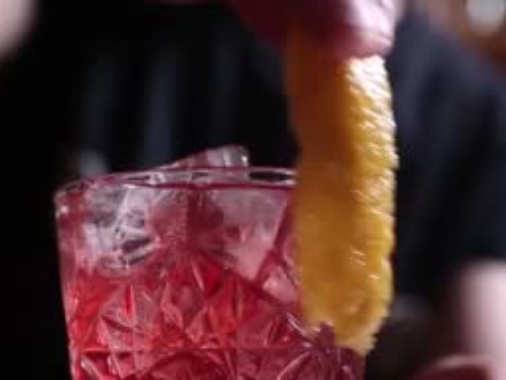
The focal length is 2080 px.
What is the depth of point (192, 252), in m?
0.60
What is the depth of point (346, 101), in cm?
56.2
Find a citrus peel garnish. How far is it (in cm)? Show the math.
Pixel: (342, 189)
Edge pixels: (327, 50), (358, 351)
Span in pixels = sqrt((358 - 327)**2 + (351 - 50)**2) = 303 px
True span ~ 8.2 cm
Depth = focal length * true span / span in pixels = 2080 * 8.2 / 303 = 56.3 cm
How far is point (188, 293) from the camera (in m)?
0.60
